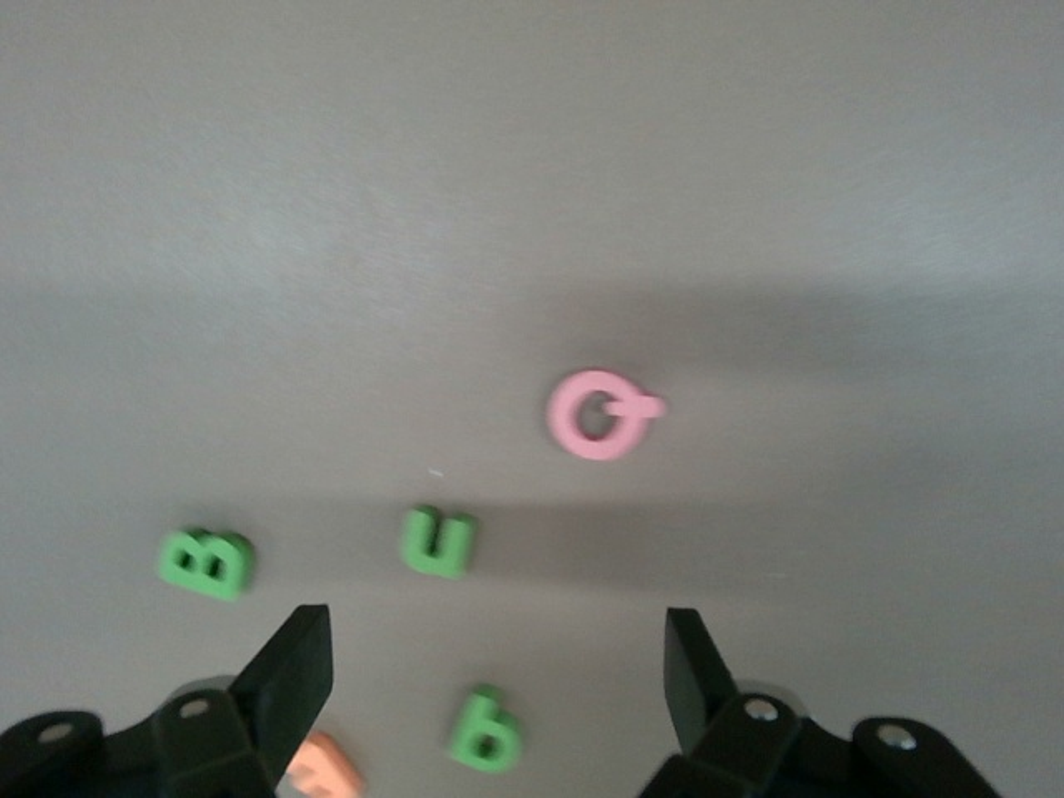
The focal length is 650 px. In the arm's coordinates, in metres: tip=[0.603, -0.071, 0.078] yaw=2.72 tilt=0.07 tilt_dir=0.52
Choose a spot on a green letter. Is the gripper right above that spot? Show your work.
Green letter: at (486, 743)
Spot straight below the gripper: (519, 535)
Offset right in the picture ≈ -0.015 m
Offset up in the picture ≈ -0.090 m
Picture right, in the arm's axes = (cos(yaw), sin(yaw)) = (cos(2.72), sin(2.72)) = (-0.912, 0.409)
Picture up, in the arm's axes = (-sin(yaw), cos(yaw)) = (-0.409, -0.912)
Move = offset right * picture right + offset up * picture up = -0.015 * (-0.912, 0.409) + (-0.090) * (-0.409, -0.912) = (0.050, 0.076) m
Target = tip + move = (0.603, -0.071) + (0.050, 0.076) = (0.653, 0.005) m
Length of the move = sqrt(0.050^2 + 0.076^2) = 0.091 m
Lined up (within 0.02 m)? 0.091 >= 0.02, so no
